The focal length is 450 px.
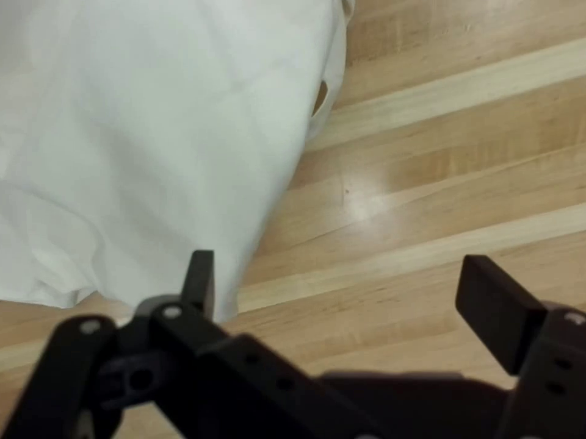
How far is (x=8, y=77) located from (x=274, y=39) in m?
0.181

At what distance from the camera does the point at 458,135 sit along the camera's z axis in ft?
1.114

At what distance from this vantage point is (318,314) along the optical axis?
409 mm

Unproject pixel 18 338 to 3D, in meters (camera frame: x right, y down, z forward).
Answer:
(-0.256, 0.111, 0.398)

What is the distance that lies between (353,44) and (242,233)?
157 millimetres

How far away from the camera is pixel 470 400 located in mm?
91

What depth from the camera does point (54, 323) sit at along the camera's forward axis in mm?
394

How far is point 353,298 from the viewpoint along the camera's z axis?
1.322 ft

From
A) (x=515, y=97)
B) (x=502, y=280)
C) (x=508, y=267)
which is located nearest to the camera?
(x=502, y=280)

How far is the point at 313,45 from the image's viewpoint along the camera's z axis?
21.9 centimetres

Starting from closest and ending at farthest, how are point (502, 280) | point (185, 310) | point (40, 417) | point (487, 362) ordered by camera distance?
point (40, 417) < point (185, 310) < point (502, 280) < point (487, 362)

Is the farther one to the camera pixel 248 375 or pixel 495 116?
pixel 495 116

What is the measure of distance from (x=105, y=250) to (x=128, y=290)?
27 millimetres

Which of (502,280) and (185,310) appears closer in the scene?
(185,310)

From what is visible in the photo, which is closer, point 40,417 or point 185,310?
point 40,417

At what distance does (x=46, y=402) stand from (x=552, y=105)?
362 millimetres

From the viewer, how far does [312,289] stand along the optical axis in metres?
0.395

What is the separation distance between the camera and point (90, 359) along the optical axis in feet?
0.298

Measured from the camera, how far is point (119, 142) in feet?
0.760

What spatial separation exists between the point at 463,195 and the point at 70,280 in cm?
31.3

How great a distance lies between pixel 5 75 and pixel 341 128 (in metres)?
0.227

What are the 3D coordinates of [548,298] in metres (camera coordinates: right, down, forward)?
(0.227, 0.071, 0.420)

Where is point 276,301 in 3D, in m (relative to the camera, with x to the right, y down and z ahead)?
(-0.015, 0.073, 0.398)
